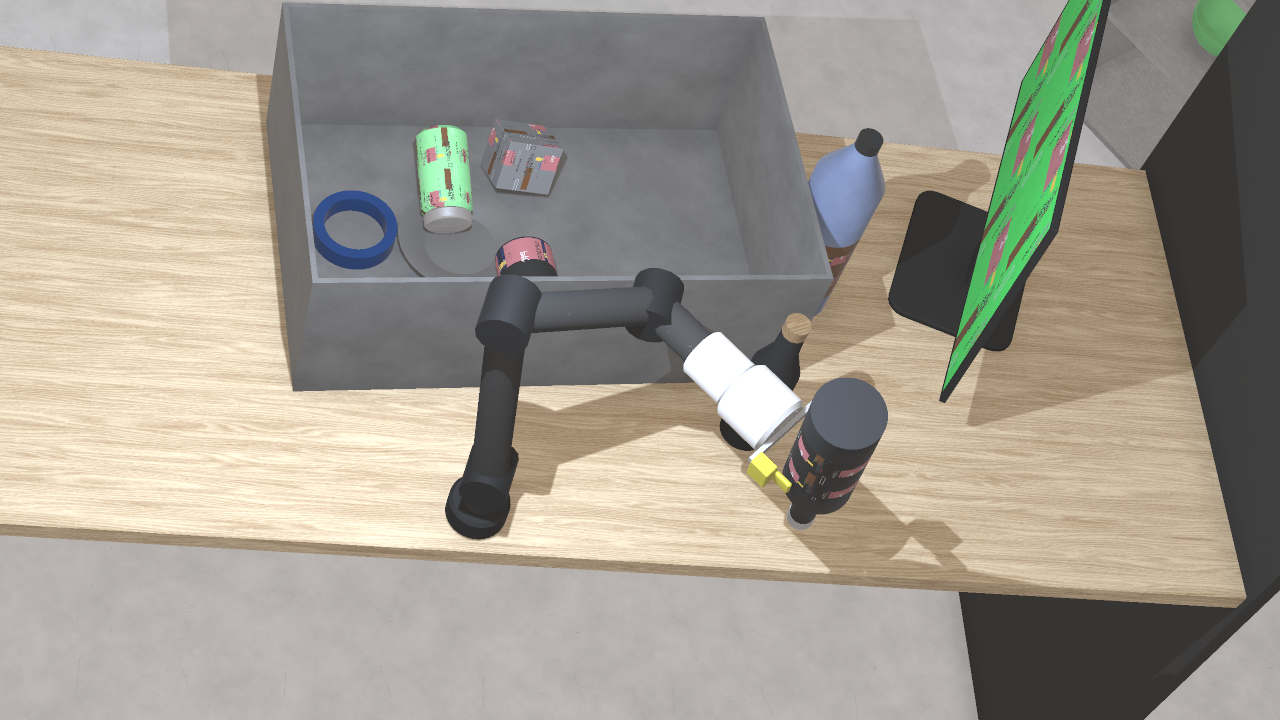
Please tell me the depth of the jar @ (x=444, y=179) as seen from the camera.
Approximately 2.56 m

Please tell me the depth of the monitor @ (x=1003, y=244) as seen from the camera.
Approximately 2.51 m

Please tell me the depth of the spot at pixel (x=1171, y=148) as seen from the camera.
Approximately 2.88 m

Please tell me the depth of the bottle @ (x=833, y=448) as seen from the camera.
Approximately 2.03 m

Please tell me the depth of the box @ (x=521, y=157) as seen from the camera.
Approximately 2.60 m

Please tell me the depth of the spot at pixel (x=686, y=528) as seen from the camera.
Approximately 2.46 m

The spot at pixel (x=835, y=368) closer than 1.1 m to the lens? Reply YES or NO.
NO

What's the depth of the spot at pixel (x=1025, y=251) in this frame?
Approximately 2.35 m

